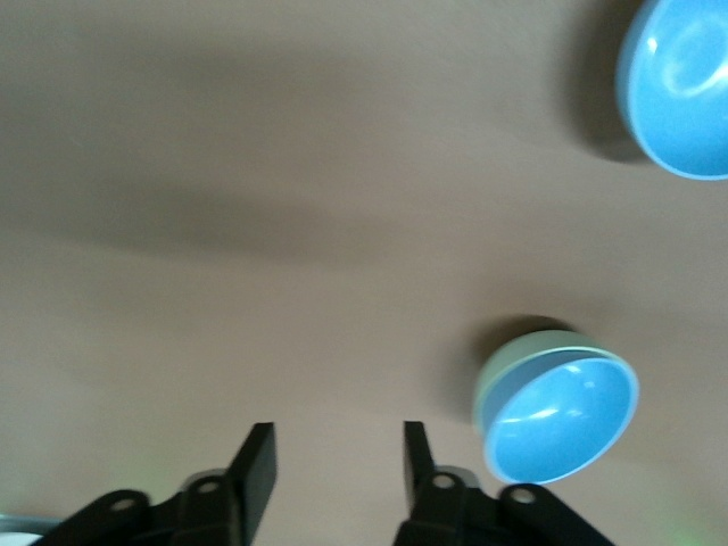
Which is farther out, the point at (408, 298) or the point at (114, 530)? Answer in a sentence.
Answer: That's the point at (408, 298).
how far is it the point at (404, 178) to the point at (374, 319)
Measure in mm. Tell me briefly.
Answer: Around 126 mm, point to point.
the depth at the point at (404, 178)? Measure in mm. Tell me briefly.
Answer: Maybe 320 mm.
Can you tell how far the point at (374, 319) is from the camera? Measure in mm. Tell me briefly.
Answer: Around 382 mm.
